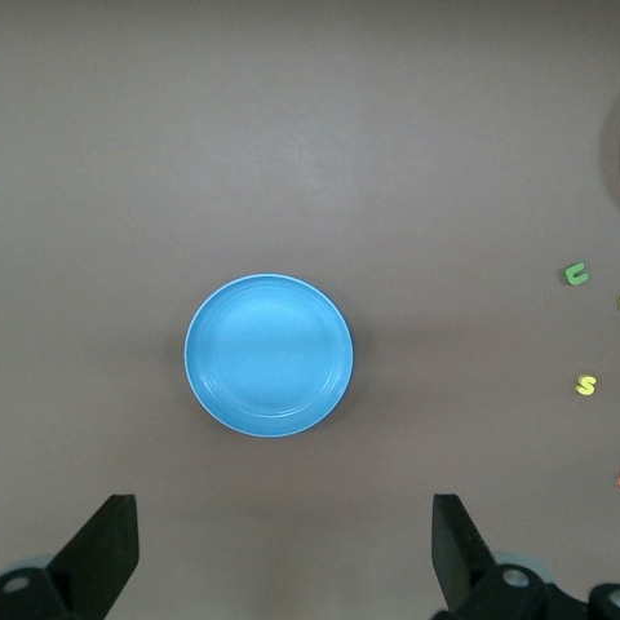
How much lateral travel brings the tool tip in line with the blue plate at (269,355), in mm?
left by 49 millimetres
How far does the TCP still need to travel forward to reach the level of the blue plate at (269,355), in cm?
about 44.4 centimetres
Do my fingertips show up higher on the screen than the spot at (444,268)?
no
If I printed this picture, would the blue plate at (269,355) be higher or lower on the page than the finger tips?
higher
